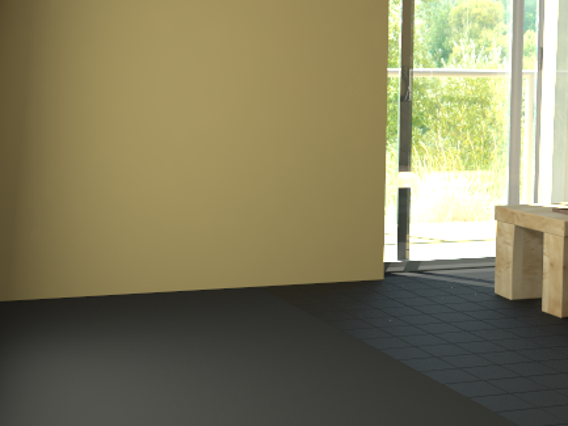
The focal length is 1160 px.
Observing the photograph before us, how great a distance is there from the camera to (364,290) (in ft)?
17.6

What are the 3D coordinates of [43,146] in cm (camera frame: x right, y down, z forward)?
(-102, -28, 492)

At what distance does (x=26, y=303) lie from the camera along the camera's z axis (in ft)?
16.1

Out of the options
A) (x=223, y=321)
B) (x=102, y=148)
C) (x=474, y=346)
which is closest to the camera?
(x=474, y=346)

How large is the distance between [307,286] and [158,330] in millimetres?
1099

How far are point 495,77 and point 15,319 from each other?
8.96 ft

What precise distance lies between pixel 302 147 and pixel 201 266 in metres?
0.72

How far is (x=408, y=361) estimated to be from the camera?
4.15 m

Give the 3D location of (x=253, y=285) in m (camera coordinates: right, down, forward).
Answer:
(-0.14, 0.33, 5.38)

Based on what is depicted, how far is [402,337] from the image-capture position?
4485 mm

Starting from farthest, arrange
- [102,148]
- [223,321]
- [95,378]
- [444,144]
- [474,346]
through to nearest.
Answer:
1. [444,144]
2. [102,148]
3. [223,321]
4. [474,346]
5. [95,378]

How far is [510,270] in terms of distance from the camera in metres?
5.21

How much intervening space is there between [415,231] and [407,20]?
3.44 ft

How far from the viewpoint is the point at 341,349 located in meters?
4.29

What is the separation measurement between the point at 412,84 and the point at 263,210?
1039 millimetres

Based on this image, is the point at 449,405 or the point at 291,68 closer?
the point at 449,405

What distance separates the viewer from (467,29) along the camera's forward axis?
582cm

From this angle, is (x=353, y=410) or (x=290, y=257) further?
(x=290, y=257)

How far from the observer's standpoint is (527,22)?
5.98 metres

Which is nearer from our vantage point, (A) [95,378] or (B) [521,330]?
(A) [95,378]

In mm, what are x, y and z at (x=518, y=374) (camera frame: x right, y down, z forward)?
(786, 536, 4018)

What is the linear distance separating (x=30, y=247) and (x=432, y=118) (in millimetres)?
2100

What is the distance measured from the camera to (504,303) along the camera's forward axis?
5.14 meters
